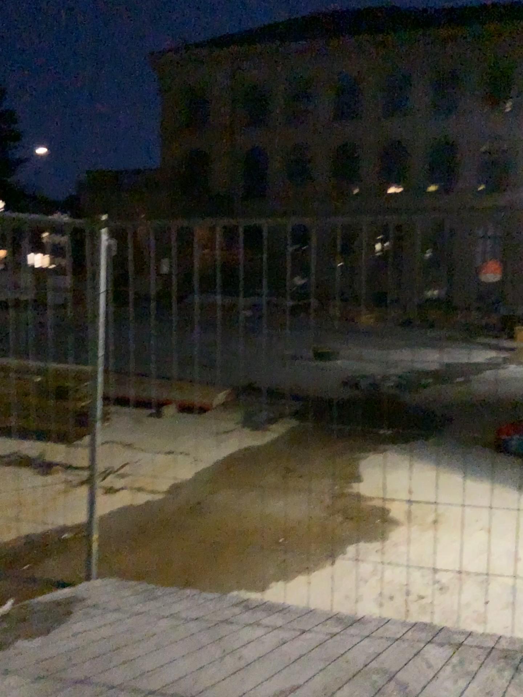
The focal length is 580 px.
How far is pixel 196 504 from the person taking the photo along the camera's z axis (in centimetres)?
440

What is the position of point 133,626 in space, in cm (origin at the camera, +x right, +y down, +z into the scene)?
(-52, 116, 237)

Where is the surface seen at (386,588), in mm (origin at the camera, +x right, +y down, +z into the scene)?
(689, 1348, 3162)

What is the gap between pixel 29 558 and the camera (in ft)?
10.9

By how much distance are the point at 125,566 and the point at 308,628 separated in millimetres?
1460

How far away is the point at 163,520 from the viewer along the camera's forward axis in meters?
4.13

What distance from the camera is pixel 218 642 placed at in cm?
222

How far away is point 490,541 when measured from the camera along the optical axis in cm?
378

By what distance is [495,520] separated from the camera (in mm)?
4098

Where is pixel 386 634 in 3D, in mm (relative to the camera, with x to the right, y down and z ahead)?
(498, 1158, 2287)

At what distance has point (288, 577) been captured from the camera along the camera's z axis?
3297 mm

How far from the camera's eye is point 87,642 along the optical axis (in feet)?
7.43

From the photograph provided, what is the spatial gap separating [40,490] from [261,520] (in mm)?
1706

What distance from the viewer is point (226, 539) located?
3.78 m
